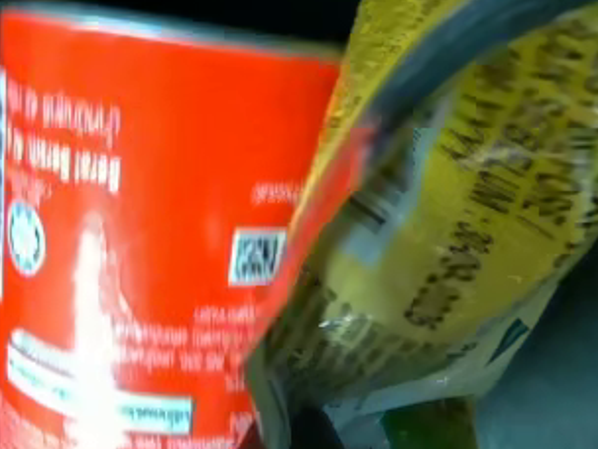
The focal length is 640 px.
In camera coordinates, the yellow-green snack packet at (504, 172) has a depth of 8 centimetres.
The depth of the can at (132, 272) is 9 centimetres.
The depth at point (512, 40) is 7 centimetres.
In terms of distance to the camera, between point (528, 87) and point (75, 406) the larger belongs to point (75, 406).
In the real scene, the yellow-green snack packet at (504, 172) and the can at (132, 272) are separated by 5 centimetres, point to point.
